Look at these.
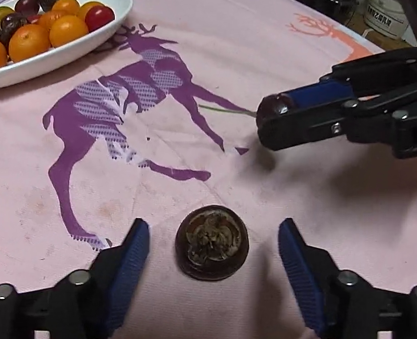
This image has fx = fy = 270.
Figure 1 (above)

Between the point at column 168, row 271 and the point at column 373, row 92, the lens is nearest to the point at column 168, row 271.
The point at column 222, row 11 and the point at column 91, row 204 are 31.7 centimeters apart.
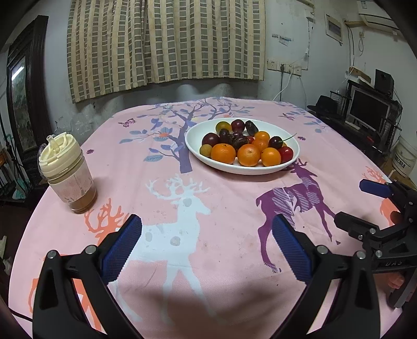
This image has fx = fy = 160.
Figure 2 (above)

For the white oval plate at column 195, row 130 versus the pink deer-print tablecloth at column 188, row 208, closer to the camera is the pink deer-print tablecloth.
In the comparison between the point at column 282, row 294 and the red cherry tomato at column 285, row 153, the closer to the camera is the point at column 282, row 294.
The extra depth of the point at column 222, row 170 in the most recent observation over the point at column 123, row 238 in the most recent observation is 21.1 centimeters.
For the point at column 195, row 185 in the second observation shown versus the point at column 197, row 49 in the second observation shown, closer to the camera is the point at column 195, row 185 in the second observation shown.
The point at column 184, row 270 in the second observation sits 15.5 centimeters from the camera.
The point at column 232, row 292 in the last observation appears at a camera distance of 13.3 centimeters.
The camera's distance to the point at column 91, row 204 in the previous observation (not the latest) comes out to 15.0 centimeters.
